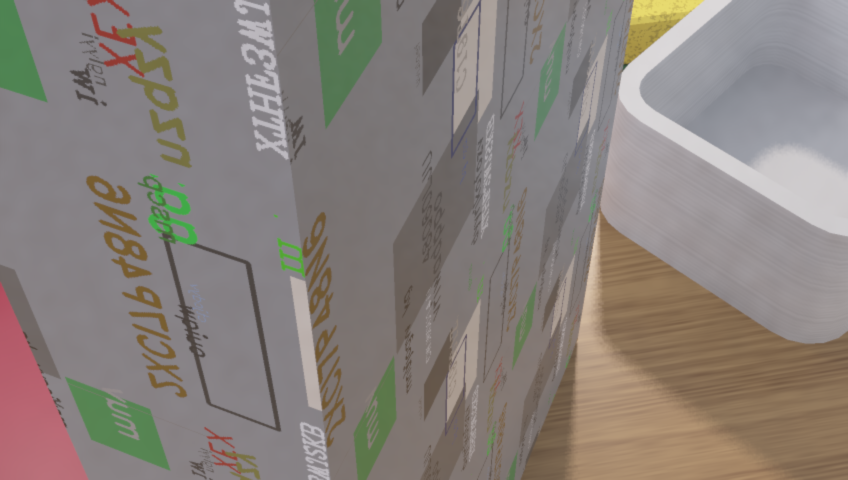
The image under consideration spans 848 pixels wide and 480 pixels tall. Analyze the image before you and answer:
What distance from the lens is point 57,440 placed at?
0.436 metres

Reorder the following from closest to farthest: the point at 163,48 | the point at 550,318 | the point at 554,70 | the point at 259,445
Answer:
the point at 163,48 < the point at 259,445 < the point at 554,70 < the point at 550,318

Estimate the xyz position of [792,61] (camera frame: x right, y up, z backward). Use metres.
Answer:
(0.163, 0.079, -0.549)

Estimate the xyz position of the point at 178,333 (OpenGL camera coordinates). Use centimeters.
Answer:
(-3.5, -1.3, -17.6)

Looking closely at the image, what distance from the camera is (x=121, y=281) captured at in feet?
0.563

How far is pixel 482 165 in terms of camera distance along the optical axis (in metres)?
0.225

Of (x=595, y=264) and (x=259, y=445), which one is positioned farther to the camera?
(x=595, y=264)

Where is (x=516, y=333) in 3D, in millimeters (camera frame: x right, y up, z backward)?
(24, -24, -322)

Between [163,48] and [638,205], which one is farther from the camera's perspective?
[638,205]

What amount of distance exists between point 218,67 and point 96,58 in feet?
0.054

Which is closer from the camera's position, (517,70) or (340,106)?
(340,106)

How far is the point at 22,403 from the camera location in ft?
1.462

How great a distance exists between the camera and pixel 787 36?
541 millimetres

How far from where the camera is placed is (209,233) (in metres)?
0.153

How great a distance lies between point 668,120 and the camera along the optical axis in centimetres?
45.0

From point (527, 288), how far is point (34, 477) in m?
0.207

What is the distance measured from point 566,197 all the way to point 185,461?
153 millimetres

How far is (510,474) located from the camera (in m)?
0.399

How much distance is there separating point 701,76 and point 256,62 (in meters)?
0.411

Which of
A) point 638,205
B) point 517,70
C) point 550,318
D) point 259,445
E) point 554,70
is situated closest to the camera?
point 259,445

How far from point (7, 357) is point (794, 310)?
28.9cm

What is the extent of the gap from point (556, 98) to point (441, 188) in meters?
0.080

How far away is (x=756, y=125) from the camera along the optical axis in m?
0.531
